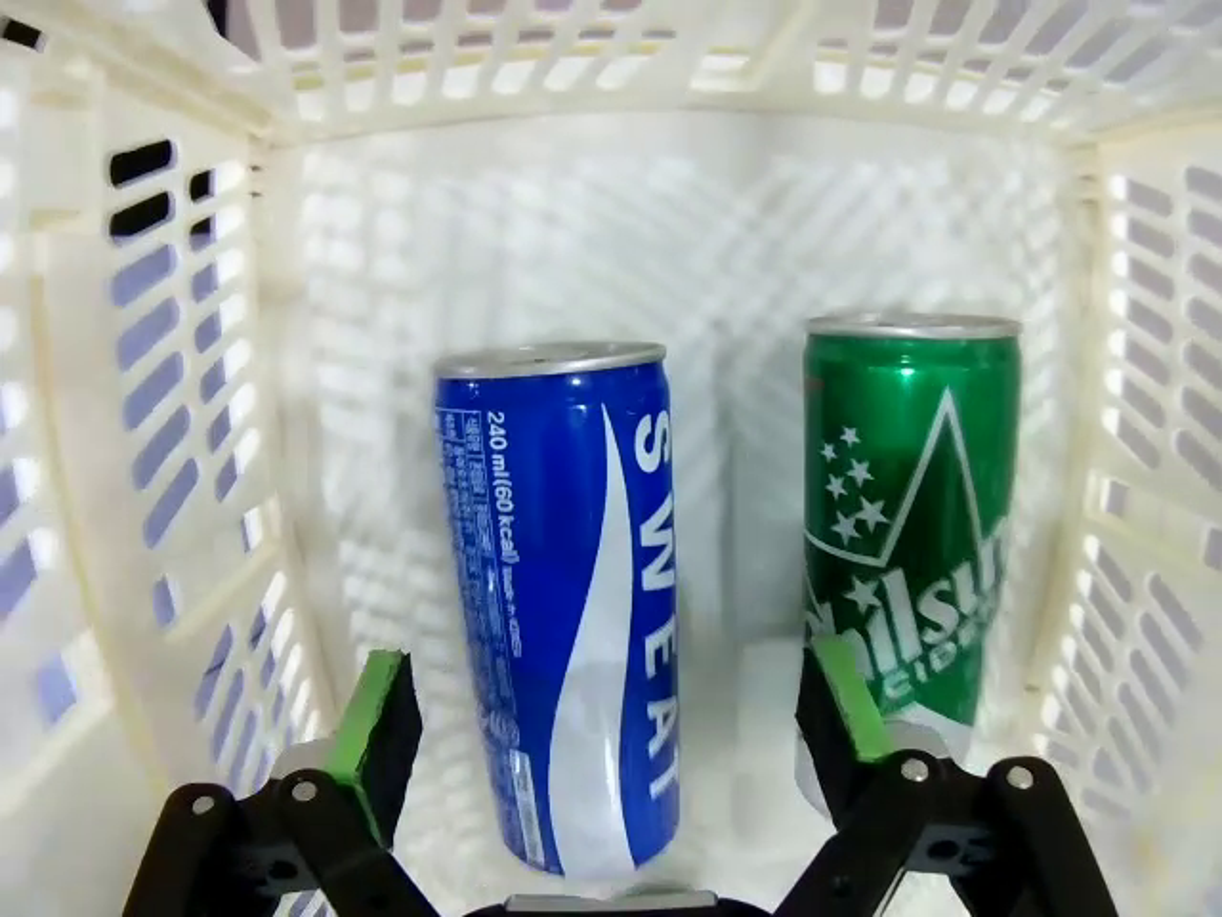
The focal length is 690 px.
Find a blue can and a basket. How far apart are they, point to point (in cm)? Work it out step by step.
Blue can: at (564, 612), depth ≈ 14.0 cm
Basket: at (191, 383), depth ≈ 13.0 cm
Offset in the image plane ≈ 9.4 cm
Depth offset = 14.0 − 13.0 = 1.0 cm
Distance = √(offset in the image plane² + depth offset²) = √(9.4² + 1.0²) = 9.5 cm
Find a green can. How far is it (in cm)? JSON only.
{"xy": [907, 516], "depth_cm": 13.7}
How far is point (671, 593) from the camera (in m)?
0.150
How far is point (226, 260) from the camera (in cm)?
14.4
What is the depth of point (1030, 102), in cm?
13.2
